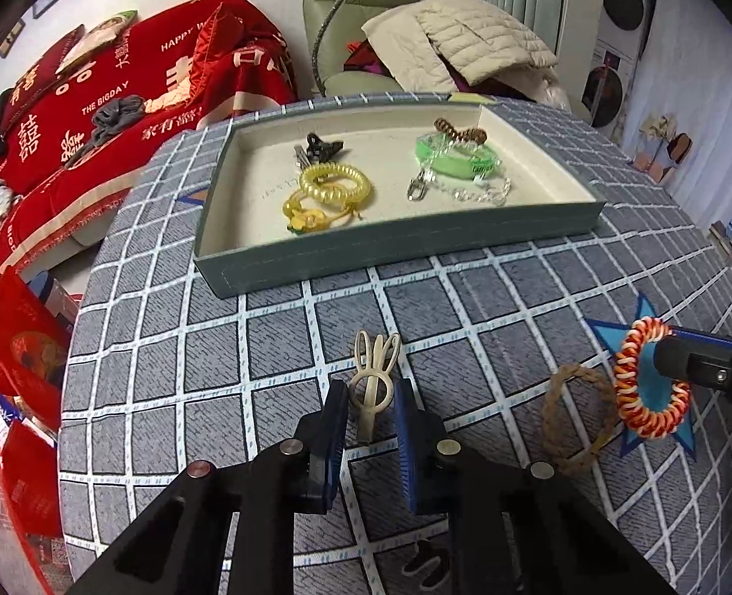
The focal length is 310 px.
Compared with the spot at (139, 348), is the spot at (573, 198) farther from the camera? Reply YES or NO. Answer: YES
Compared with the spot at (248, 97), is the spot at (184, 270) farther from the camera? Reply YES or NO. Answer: NO
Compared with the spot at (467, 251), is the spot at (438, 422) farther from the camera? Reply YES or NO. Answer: NO
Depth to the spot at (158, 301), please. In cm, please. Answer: From the lens, the spot at (158, 301) is about 17cm away.
